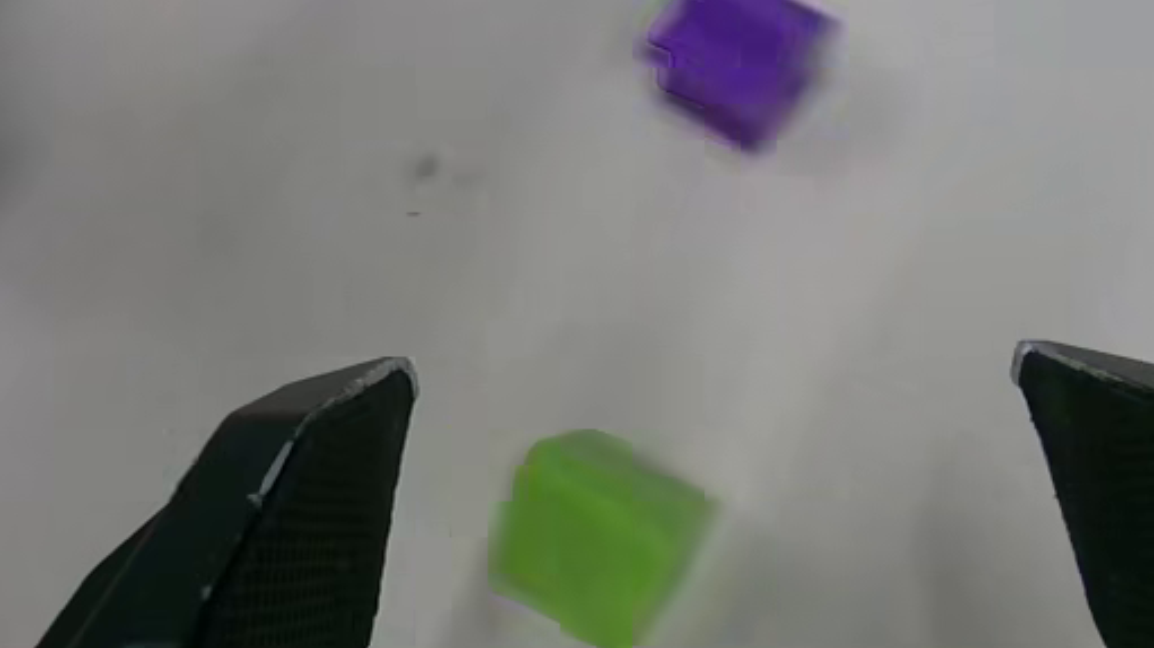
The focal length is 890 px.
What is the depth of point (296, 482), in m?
0.069
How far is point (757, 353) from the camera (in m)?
0.173
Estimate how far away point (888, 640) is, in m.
0.138
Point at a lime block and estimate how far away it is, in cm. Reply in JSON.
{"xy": [597, 540], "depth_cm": 13.6}
